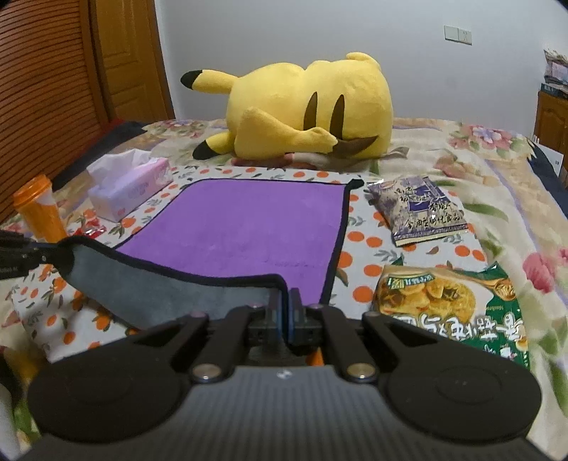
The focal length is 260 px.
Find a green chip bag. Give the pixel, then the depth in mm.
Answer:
(451, 312), 170 mm

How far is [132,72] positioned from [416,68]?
1798 millimetres

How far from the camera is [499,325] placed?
151 millimetres

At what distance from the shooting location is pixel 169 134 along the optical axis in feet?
2.752

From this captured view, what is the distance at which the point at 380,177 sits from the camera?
1.604 feet

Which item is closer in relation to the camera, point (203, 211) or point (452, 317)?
point (452, 317)

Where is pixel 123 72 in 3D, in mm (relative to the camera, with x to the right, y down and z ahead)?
(-1063, -1052, 1244)

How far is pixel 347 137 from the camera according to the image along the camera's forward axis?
19.42 inches

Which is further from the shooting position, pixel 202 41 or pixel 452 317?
pixel 202 41

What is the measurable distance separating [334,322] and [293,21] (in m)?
1.693

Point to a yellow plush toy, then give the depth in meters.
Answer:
(305, 110), 0.503 meters

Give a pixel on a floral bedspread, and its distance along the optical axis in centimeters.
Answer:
(497,170), 47.6 centimeters

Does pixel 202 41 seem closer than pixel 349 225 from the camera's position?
No

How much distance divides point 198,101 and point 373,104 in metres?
1.672

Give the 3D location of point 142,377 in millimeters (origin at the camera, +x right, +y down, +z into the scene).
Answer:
(-34, 34, 48)

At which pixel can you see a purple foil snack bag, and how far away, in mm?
(419, 213), 305 mm

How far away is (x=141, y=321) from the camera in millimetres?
196

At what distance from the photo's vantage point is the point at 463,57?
0.977m

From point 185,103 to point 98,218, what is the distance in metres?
1.696

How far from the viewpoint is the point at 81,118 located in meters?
0.691

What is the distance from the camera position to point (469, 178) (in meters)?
0.457
